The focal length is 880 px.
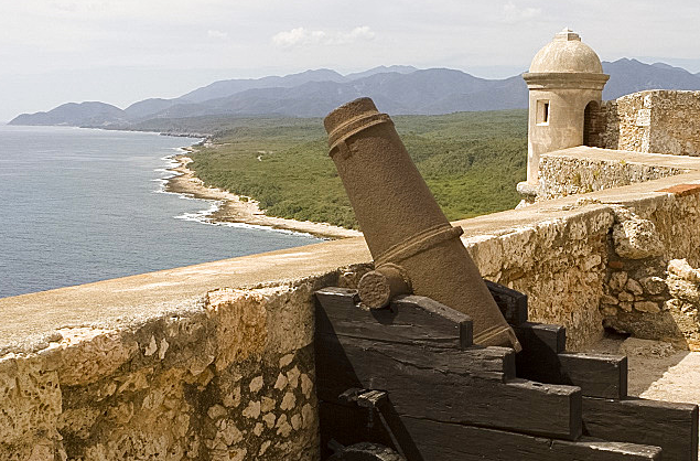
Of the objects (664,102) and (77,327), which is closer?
(77,327)

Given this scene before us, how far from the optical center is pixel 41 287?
136 ft

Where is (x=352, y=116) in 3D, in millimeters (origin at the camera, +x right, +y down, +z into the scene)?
(9, -429, 3330)

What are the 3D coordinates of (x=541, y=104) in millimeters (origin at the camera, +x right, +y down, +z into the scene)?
(3983, -2619, 18314)

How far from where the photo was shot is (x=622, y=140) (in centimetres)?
1797

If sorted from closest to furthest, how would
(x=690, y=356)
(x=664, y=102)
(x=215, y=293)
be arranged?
(x=215, y=293) → (x=690, y=356) → (x=664, y=102)

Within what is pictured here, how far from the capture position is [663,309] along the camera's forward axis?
19.5 feet

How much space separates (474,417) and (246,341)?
0.83m

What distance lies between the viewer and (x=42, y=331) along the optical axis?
2.53m

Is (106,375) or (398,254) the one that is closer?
(106,375)

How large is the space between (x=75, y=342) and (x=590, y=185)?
1156 cm

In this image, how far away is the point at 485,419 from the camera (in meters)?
3.02

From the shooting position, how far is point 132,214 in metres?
62.3

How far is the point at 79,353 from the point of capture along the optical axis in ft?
8.18

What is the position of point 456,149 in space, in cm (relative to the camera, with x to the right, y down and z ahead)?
(937, -710, 7737)

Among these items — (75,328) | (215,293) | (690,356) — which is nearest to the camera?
(75,328)

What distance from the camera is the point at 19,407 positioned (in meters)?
2.35

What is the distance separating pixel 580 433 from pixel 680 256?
214 inches

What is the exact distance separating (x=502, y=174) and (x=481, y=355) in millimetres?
55239

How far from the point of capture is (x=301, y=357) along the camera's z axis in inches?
132

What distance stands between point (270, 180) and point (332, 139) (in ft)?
235

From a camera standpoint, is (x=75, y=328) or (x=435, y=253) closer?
(x=75, y=328)

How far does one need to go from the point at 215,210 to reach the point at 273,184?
8.92 m
